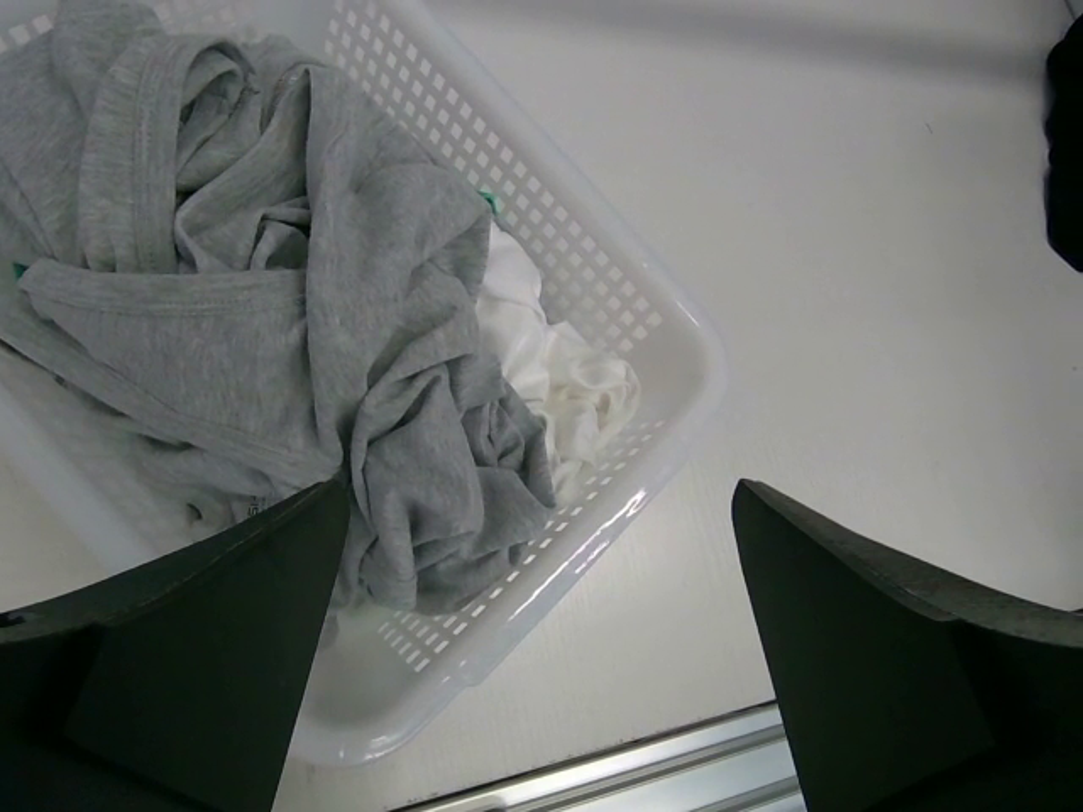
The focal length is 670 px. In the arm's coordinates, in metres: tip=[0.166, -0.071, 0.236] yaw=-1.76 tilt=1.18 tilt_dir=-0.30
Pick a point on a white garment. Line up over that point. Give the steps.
White garment: at (572, 384)
Going straight down, the gripper lands at: (461, 542)
Gap right in the picture ≈ 0.061 m
Gap up in the picture ≈ 0.086 m
Picture right, in the arm's axes = (cos(yaw), sin(yaw)) = (cos(-1.76), sin(-1.76)) = (-0.188, -0.982)
Picture up, in the arm's axes = (-sin(yaw), cos(yaw)) = (0.982, -0.188)
Move = gap right * picture right + gap up * picture up = 0.061 * (-0.188, -0.982) + 0.086 * (0.982, -0.188) = (0.073, -0.076) m
Goal = tip + move = (0.166, -0.071) + (0.073, -0.076) = (0.239, -0.147) m
Distance to move = sqrt(0.073^2 + (-0.076)^2) = 0.105 m
Lined up already (within 0.02 m)? 0.105 >= 0.02, so no
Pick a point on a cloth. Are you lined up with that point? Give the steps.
Cloth: at (254, 257)
Going straight down, the gripper lands at: (461, 542)
Gap right in the picture ≈ -0.082 m
Gap up in the picture ≈ 0.095 m
Picture right, in the arm's axes = (cos(yaw), sin(yaw)) = (cos(-1.76), sin(-1.76)) = (-0.188, -0.982)
Picture up, in the arm's axes = (-sin(yaw), cos(yaw)) = (0.982, -0.188)
Move = gap right * picture right + gap up * picture up = -0.082 * (-0.188, -0.982) + 0.095 * (0.982, -0.188) = (0.109, 0.063) m
Goal = tip + move = (0.166, -0.071) + (0.109, 0.063) = (0.275, -0.008) m
Distance to move = sqrt(0.109^2 + 0.063^2) = 0.126 m
Lined up (within 0.02 m)? 0.126 >= 0.02, so no
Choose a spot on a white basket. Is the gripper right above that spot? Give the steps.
White basket: at (396, 667)
Going straight down, the gripper lands at: (461, 542)
Gap right in the picture ≈ -0.021 m
Gap up in the picture ≈ -0.048 m
Picture right, in the arm's axes = (cos(yaw), sin(yaw)) = (cos(-1.76), sin(-1.76)) = (-0.188, -0.982)
Picture up, in the arm's axes = (-sin(yaw), cos(yaw)) = (0.982, -0.188)
Move = gap right * picture right + gap up * picture up = -0.021 * (-0.188, -0.982) + (-0.048) * (0.982, -0.188) = (-0.043, 0.030) m
Goal = tip + move = (0.166, -0.071) + (-0.043, 0.030) = (0.123, -0.041) m
Distance to move = sqrt((-0.043)^2 + 0.030^2) = 0.052 m
Lined up (within 0.02 m)? 0.052 >= 0.02, so no
